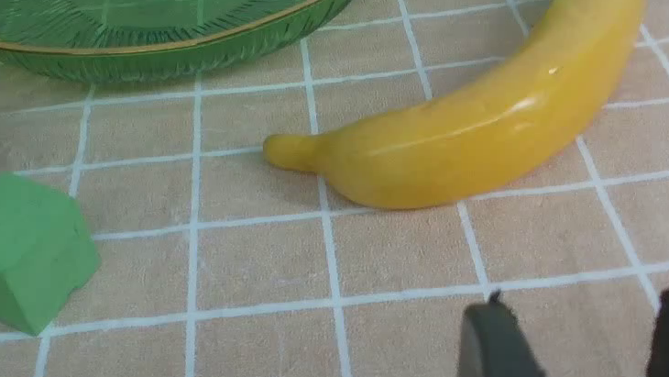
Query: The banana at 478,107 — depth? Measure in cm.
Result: 28.9
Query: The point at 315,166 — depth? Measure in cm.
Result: 30.6
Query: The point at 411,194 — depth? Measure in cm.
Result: 29.1
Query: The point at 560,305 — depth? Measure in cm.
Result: 27.0
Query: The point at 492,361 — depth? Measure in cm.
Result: 9.7
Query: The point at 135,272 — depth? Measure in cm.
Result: 28.8
